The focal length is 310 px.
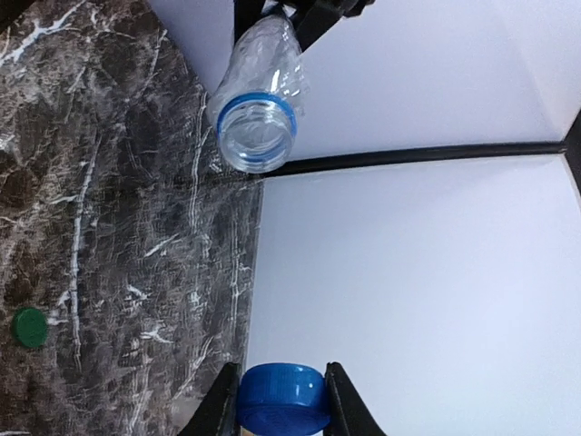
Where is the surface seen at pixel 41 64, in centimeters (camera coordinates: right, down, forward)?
(-26.0, -16.7, 23.6)

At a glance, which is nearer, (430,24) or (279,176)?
(430,24)

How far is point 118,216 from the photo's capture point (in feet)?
1.181

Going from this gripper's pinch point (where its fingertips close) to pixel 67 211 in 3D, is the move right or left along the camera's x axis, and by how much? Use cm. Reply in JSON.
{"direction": "left", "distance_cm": 23.4}

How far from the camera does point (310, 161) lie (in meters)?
0.876

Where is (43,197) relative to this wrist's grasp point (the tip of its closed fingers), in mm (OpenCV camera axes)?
(-244, -73, 159)

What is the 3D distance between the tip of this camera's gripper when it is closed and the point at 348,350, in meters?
0.625

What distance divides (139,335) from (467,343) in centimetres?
64.7

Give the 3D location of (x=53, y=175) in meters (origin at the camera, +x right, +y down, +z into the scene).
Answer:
(-0.242, -0.045, 0.265)

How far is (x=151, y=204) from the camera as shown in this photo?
16.68 inches

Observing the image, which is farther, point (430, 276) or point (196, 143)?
point (430, 276)

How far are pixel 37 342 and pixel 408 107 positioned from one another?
2.593 ft

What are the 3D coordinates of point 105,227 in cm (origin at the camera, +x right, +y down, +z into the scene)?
(-21.5, 1.1, 33.8)

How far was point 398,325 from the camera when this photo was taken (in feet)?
2.098

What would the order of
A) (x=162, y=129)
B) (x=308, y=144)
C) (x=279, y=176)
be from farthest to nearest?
(x=279, y=176)
(x=308, y=144)
(x=162, y=129)

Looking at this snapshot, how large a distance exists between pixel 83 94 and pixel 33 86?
2.93 inches

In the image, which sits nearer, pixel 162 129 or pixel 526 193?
pixel 162 129

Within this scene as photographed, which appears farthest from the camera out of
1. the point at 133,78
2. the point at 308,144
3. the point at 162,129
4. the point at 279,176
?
the point at 279,176

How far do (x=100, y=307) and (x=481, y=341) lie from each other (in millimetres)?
724

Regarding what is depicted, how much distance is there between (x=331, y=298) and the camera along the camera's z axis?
0.715m

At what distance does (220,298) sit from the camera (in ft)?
1.948

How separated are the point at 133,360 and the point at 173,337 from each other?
0.095m

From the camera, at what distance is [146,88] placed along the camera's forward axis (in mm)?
416

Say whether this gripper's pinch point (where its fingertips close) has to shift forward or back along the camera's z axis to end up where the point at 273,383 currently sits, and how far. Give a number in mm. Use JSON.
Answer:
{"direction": "back", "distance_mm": 18}

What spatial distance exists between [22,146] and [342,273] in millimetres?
679

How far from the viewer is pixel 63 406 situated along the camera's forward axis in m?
0.233

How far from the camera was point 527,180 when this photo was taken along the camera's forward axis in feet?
2.192
